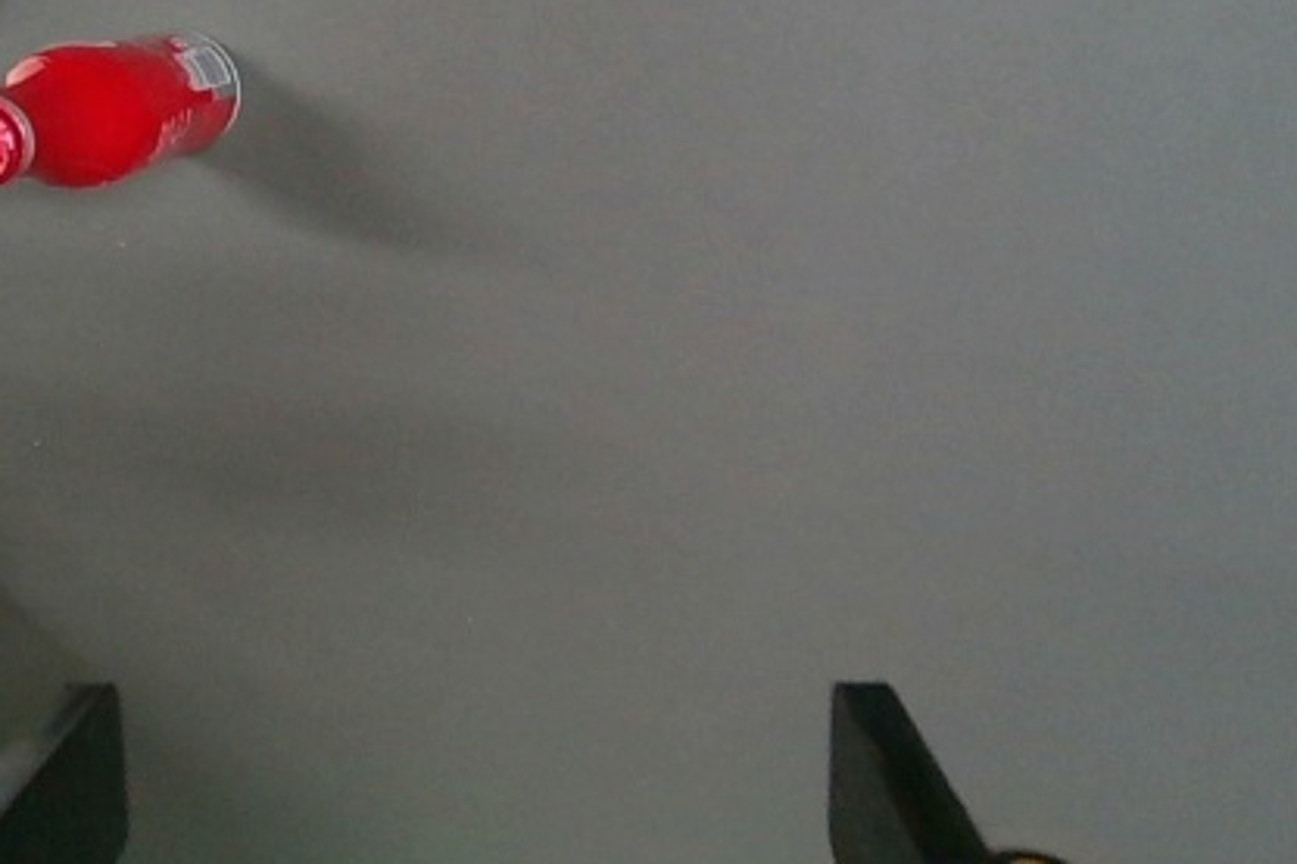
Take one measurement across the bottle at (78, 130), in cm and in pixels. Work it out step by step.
True span ≈ 5.2 cm
Opposite edges: (71, 43), (84, 186)
Span in pixels = √((84 − 71)² + (186 − 43)²) = 144 px
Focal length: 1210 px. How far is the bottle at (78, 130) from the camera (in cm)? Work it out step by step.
Depth = focal length × true span ÷ span in pixels = 1210 × 5.2 ÷ 144 = 43.7 cm
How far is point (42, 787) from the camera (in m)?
0.118
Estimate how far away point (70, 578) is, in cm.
59.5
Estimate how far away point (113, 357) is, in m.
0.564
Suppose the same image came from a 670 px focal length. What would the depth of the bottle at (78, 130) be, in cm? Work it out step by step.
Depth = focal length × true span ÷ span in pixels = 670 × 5.2 ÷ 144 = 24.2 cm
